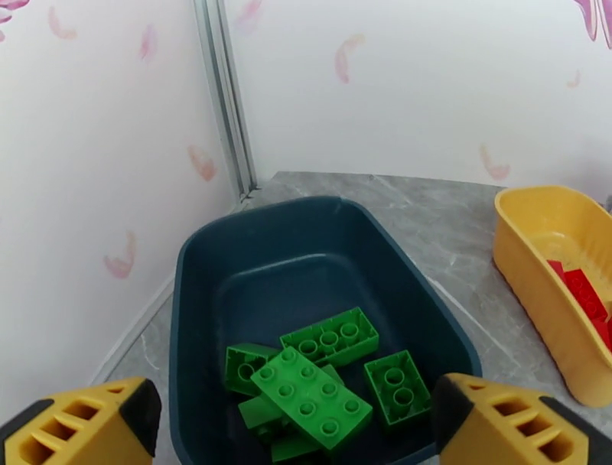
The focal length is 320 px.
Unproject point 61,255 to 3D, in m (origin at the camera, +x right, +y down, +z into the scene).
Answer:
(-0.235, 0.016, 0.252)

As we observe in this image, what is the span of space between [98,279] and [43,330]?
0.303ft

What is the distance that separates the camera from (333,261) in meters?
0.31

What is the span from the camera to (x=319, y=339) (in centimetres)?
22.6

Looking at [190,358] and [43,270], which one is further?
[43,270]

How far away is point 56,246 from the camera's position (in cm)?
24.5

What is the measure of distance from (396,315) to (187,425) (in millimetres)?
165

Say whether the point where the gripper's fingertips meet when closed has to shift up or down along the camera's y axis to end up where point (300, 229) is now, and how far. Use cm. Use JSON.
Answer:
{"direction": "up", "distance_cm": 5.9}

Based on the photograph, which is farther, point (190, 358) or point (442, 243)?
point (442, 243)

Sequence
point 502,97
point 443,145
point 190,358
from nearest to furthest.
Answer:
1. point 190,358
2. point 502,97
3. point 443,145

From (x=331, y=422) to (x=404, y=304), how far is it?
107 mm

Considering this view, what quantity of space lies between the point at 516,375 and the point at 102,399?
253 mm

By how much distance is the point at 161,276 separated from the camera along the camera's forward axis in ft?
1.30

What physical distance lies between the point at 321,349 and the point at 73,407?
6.83 inches

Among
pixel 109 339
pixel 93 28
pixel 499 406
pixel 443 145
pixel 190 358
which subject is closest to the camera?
pixel 499 406

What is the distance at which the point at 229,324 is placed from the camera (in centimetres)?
26.5

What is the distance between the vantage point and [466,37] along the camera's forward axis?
30.9cm

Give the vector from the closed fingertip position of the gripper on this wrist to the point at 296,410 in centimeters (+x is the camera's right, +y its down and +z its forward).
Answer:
(-0.3, 3.7, 5.4)

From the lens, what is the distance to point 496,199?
10.16 inches

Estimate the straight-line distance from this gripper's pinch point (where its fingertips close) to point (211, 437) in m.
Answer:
0.11

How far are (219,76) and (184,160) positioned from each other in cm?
14.1

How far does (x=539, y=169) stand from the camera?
14.31 inches

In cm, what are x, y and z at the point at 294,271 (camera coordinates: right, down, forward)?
(-0.3, 3.1, 31.1)

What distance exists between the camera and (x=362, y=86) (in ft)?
1.33

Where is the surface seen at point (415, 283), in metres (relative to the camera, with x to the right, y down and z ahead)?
(0.076, 0.028, 0.196)

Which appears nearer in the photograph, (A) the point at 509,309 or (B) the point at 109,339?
(A) the point at 509,309

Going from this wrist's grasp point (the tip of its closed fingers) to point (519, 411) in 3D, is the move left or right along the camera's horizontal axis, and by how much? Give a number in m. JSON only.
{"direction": "right", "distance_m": 0.057}
